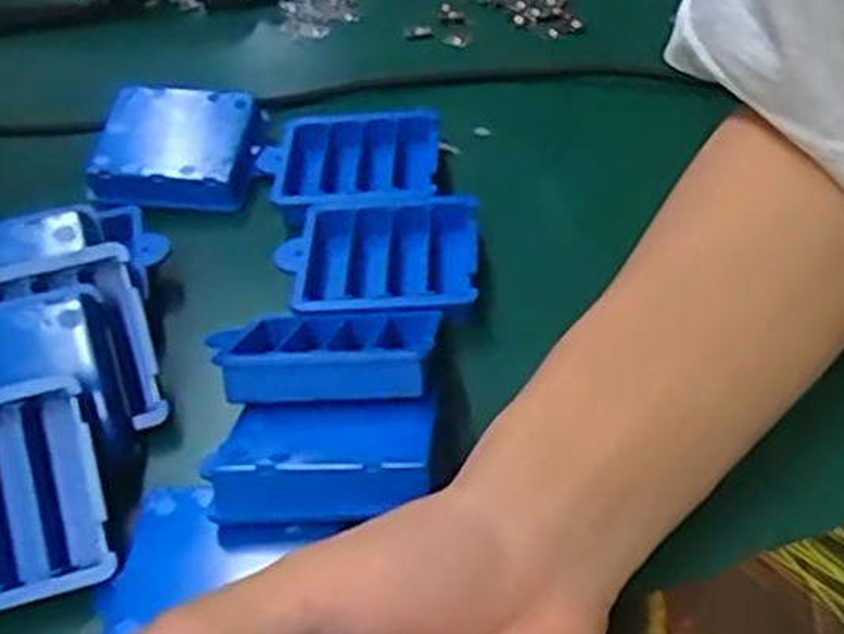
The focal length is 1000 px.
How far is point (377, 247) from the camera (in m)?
0.384
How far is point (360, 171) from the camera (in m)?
0.433
